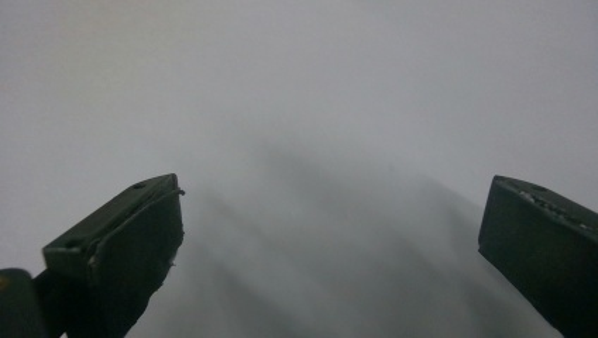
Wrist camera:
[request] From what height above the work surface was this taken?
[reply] 114 mm
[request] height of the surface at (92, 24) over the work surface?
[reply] 0 mm
